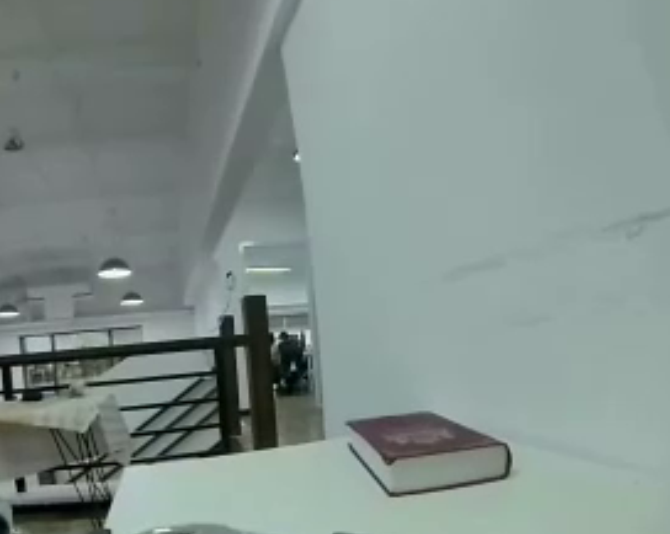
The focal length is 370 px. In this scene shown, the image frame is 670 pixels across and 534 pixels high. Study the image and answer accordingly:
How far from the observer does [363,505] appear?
14.38 inches

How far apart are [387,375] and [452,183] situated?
472 mm

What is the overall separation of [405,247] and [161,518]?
2.412 feet

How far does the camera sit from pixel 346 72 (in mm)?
1086

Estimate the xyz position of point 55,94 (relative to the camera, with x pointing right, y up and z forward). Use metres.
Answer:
(-2.556, 1.873, 2.945)

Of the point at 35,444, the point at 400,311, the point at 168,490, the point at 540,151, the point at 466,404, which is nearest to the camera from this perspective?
the point at 168,490

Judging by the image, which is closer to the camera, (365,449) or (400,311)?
(365,449)

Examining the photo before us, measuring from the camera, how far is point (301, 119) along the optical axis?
1.414 metres

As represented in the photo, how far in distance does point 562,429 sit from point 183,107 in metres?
4.453

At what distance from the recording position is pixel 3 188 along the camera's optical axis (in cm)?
344.3

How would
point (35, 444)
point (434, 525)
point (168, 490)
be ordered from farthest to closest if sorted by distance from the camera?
point (35, 444)
point (168, 490)
point (434, 525)

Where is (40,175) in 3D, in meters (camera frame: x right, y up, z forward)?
(-3.394, 1.305, 3.613)

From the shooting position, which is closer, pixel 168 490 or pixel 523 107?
pixel 168 490

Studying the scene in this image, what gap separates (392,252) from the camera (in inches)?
36.58

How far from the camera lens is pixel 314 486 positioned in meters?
0.430

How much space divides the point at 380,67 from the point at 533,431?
0.845 metres

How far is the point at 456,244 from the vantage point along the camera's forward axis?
2.402 ft

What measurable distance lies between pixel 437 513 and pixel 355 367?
74.4cm

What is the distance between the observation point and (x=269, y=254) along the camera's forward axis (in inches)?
189.99

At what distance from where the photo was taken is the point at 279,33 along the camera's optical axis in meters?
1.481

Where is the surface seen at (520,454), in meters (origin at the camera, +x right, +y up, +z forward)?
(0.288, -0.255, 0.504)

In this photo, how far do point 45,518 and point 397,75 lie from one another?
2875 millimetres

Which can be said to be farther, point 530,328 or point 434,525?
point 530,328
